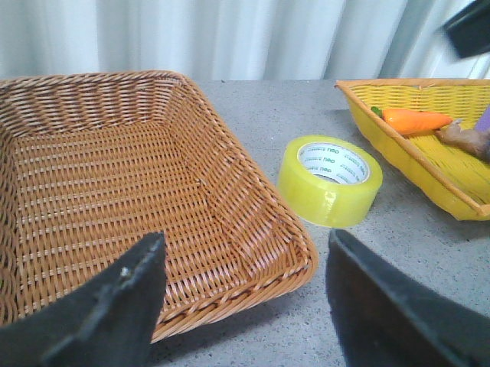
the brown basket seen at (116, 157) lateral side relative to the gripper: Left
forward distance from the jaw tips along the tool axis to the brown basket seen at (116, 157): 29.4 centimeters
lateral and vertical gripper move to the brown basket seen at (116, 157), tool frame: 13.5 centimeters left, then 6.1 centimeters down
